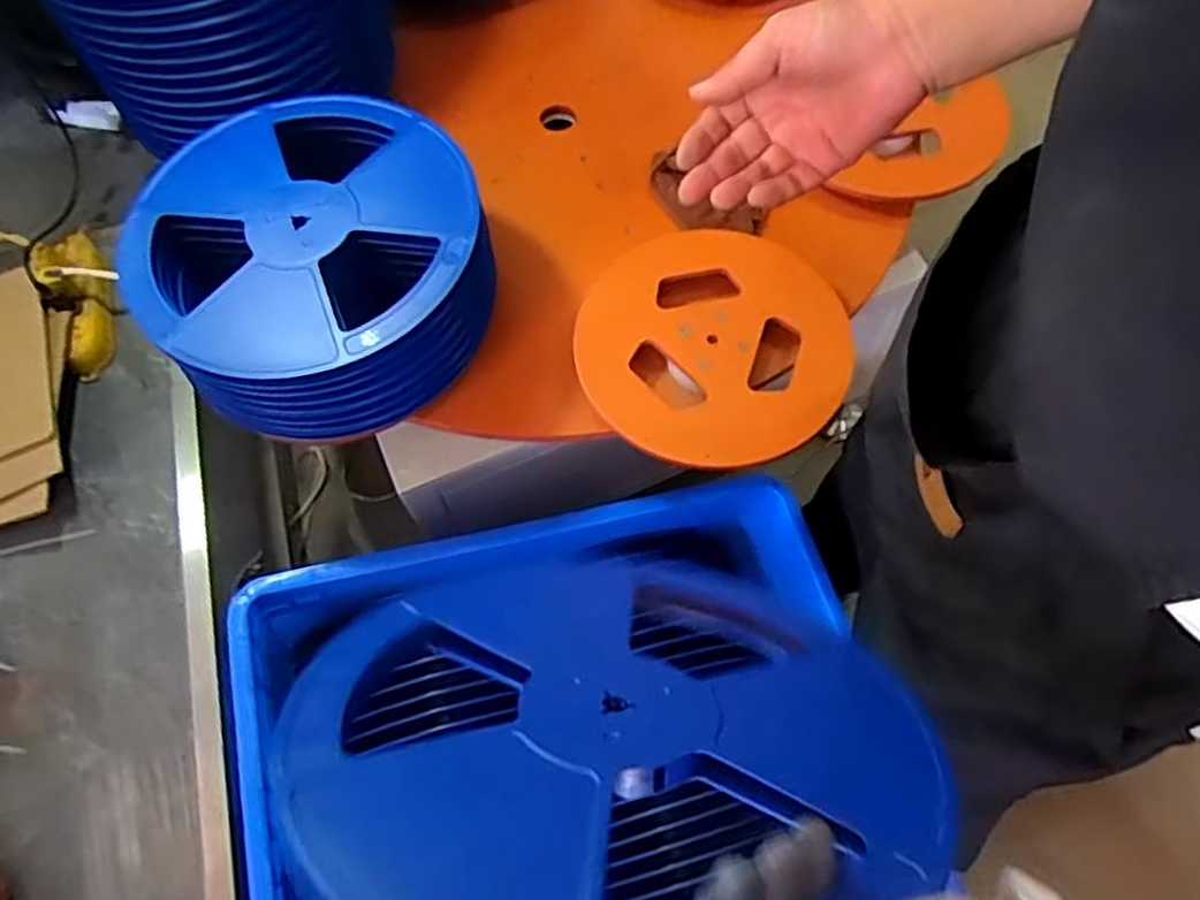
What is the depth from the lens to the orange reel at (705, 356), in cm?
80.4
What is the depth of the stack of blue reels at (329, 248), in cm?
77.1
